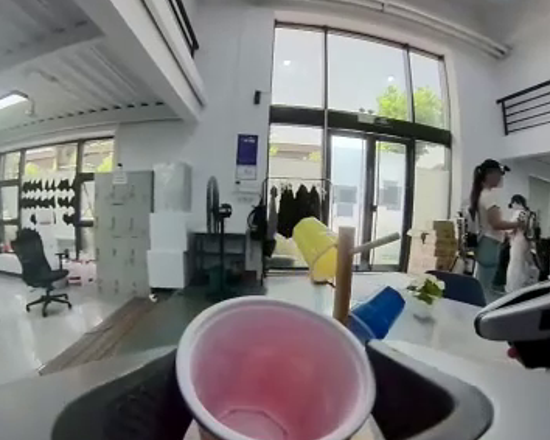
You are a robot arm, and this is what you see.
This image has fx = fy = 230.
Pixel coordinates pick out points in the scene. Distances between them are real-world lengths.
| d(the spot at x=230, y=220, the spot at x=170, y=39) | 2.38 metres |
| tree in view | YES |
